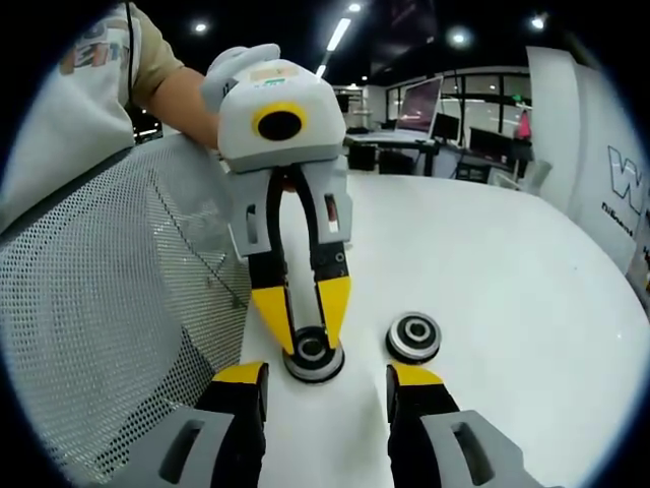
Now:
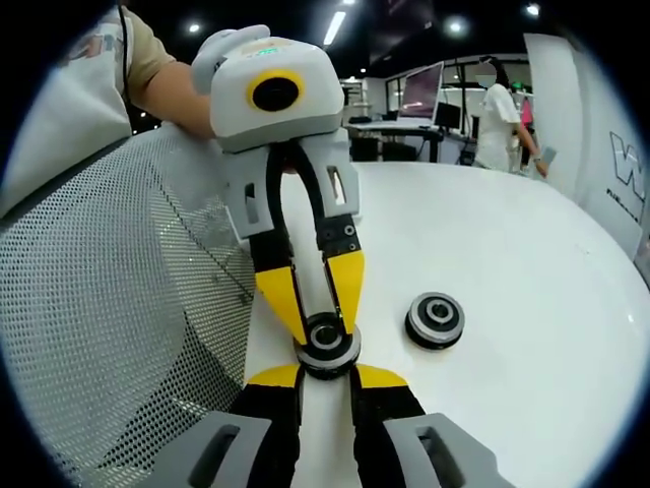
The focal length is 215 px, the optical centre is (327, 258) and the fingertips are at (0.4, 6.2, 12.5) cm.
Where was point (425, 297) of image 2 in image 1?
[405, 316]
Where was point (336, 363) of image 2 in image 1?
[320, 373]
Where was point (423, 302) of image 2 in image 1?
[402, 321]
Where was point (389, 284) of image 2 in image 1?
[373, 301]
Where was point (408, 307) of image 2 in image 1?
[389, 324]
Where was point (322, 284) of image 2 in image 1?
[312, 300]
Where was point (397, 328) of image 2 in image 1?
[378, 343]
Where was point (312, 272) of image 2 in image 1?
[303, 289]
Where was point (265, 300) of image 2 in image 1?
[259, 314]
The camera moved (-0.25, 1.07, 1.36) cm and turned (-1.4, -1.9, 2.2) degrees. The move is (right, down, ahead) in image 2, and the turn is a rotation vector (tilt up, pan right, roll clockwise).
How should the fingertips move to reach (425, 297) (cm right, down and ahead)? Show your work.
Match in image 1: (405, 316)
Lens distortion: small
With the camera's turn undone = (405, 316) rotated by (1.4, 1.9, -2.2) degrees = (415, 308)
Disparity in y = 308 − 297 = 11 px
Pixels from centre = 308 − 258 = 50 px
Depth = (focal length × move down − pixels from centre × move ahead) / disparity = (215 × 1.07 − 50 × 1.36) / 11 = (230.05 − 68) / 11 = 162.05 / 11 = 14.7 cm
Right of the camera ≈ 7.3 cm
Down from the camera ≈ 2.9 cm
From the fingertips = (right, down, depth) − fingertips = (7.3, 2.9, 14.7) − (0.4, 6.2, 12.5) = (6.9, -3.3, 2.2) cm
Would closing now pinch that exact spot? no
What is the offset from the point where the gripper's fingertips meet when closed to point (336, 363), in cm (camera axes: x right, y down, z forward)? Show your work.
Match in image 1: (320, 373)
Lens distortion: small
With the camera's turn undone = (320, 373) rotated by (1.4, 1.9, -2.2) degrees = (331, 366)
Disparity in x = 331 − 336 = -5 px, too small to triangulate
Depth ≈ 11.1 cm
Right of the camera ≈ 0.5 cm
Down from the camera ≈ 6.0 cm
From the fingertips = (right, down, depth) − fingertips = (0.5, 6.0, 11.1) − (0.4, 6.2, 12.5) = (0.1, -0.2, -1.4) cm
Would closing now pinch that exact spot? yes
